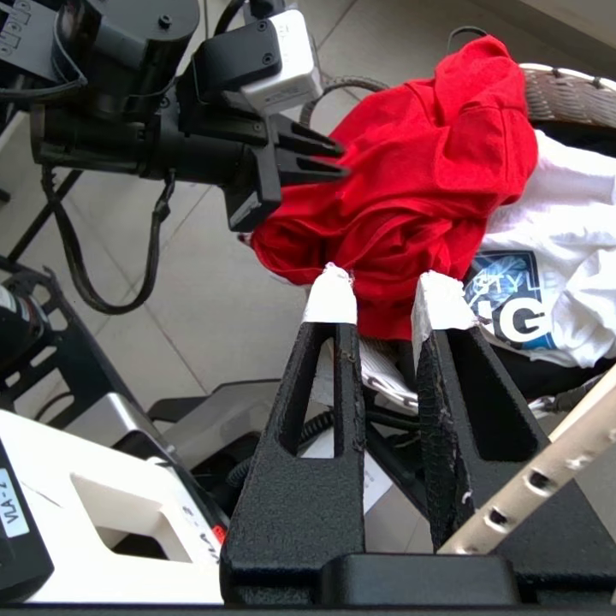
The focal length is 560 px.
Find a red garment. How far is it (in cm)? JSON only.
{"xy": [435, 135], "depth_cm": 46.9}
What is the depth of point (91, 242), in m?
1.344
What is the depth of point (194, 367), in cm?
111.0
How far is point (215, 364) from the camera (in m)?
1.086
